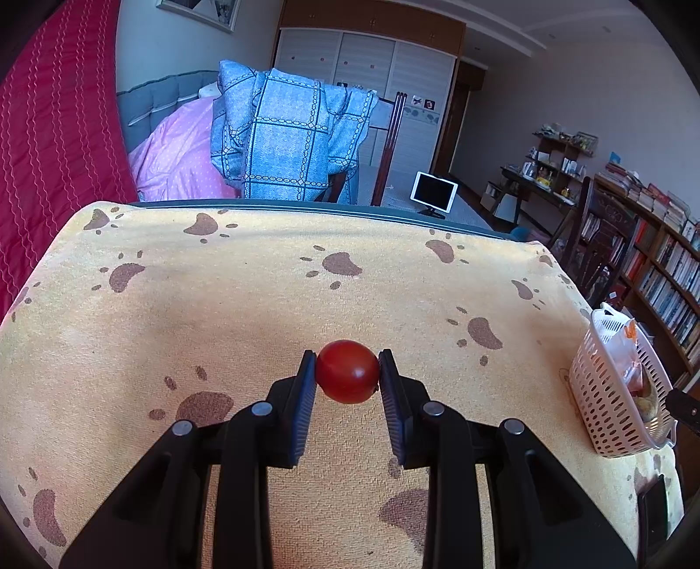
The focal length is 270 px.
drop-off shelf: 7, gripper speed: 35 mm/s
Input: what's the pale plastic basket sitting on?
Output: the paw-print covered surface
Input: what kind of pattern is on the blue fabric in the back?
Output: a plaid pattern of squares
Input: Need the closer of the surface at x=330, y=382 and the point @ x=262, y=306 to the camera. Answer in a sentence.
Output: Between the surface at x=330, y=382 and the point @ x=262, y=306, the one that comes first in depth is the surface at x=330, y=382.
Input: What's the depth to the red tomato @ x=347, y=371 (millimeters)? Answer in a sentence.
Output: In camera coordinates, the red tomato @ x=347, y=371 has a depth of 107 millimetres.
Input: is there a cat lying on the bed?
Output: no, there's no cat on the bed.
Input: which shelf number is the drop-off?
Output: the drop-off is shelf 7.
